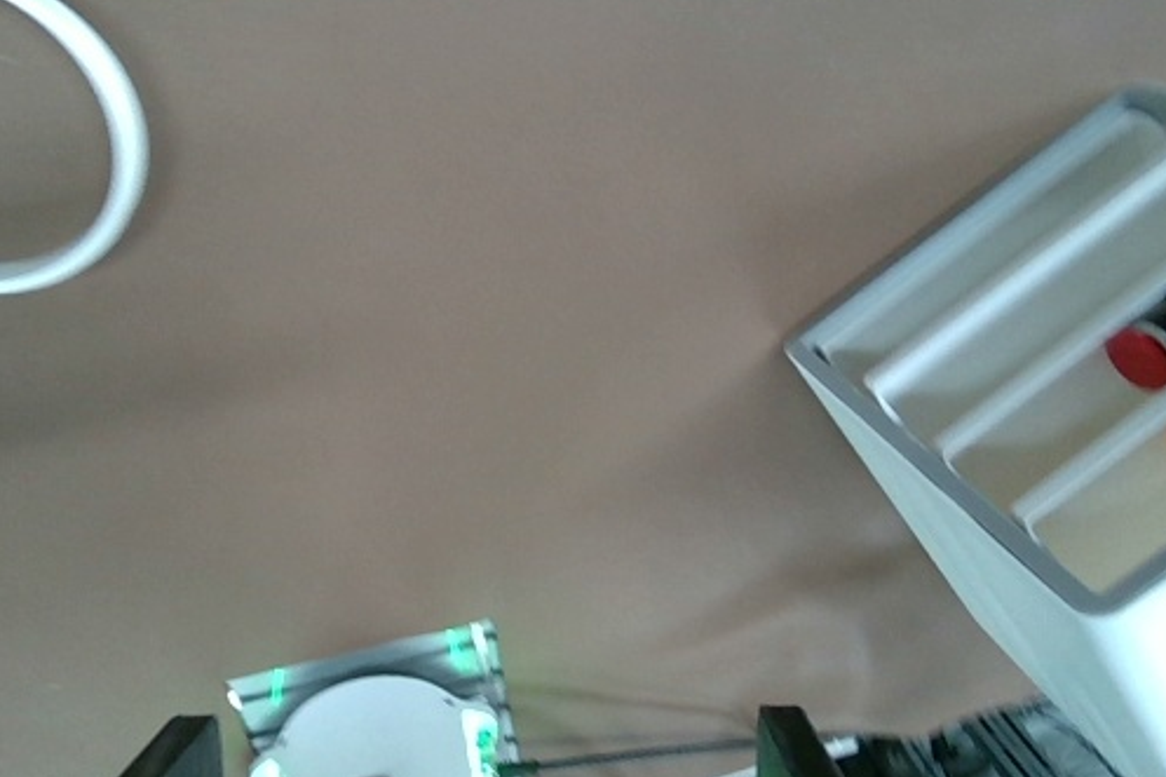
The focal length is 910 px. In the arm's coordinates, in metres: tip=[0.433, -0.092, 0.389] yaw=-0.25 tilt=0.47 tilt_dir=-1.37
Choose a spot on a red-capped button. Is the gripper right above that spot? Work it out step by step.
Red-capped button: at (1141, 355)
Where the gripper would land: (373, 160)
Gap right in the image ≈ 0.372 m
Gap up in the image ≈ -0.083 m
Image right, in the arm's axes = (cos(yaw), sin(yaw)) = (cos(-0.25), sin(-0.25)) = (0.969, -0.247)
Image up, in the arm's axes = (-sin(yaw), cos(yaw)) = (0.247, 0.969)
Move = gap right × image right + gap up × image up = 0.372 × (0.969, -0.247) + (-0.083) × (0.247, 0.969) = (0.340, -0.172) m
Goal = tip + move = (0.433, -0.092) + (0.340, -0.172) = (0.773, -0.264) m
Distance to move = √(0.340² + (-0.172)²) = 0.381 m
Lined up (within 0.02 m)? 0.381 ≥ 0.02, so no
